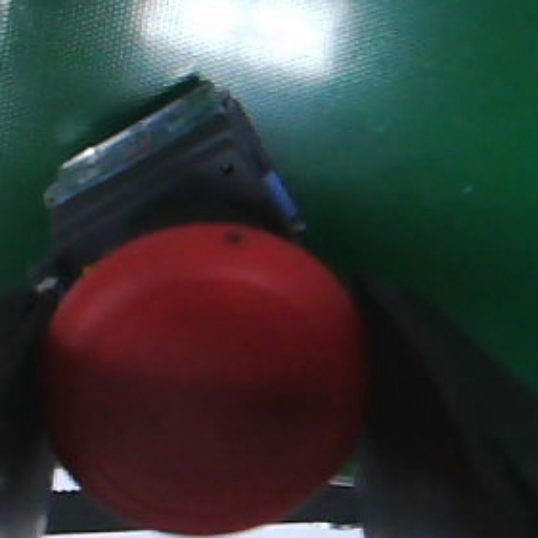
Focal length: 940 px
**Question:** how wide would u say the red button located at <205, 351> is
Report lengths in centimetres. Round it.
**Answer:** 4cm.

